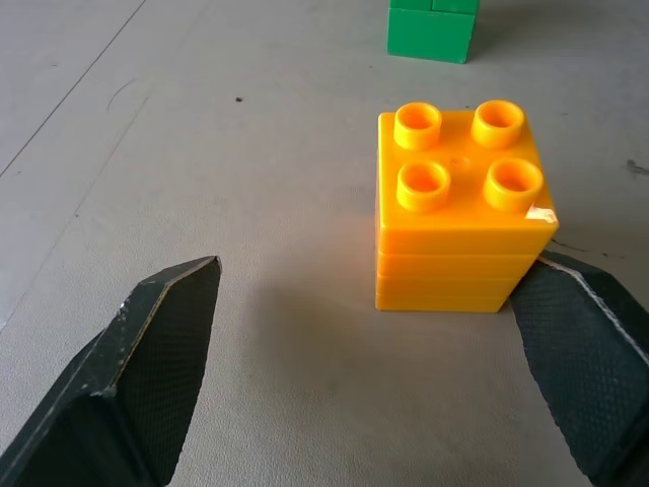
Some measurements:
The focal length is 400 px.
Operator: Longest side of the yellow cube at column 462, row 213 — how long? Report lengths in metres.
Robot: 0.046
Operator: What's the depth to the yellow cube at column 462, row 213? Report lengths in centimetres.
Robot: 7.3
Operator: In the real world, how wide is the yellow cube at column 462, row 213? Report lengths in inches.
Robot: 1.2
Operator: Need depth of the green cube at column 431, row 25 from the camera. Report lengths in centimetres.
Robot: 14.2
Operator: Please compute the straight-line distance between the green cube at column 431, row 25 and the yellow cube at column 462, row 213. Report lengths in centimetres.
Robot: 10.1
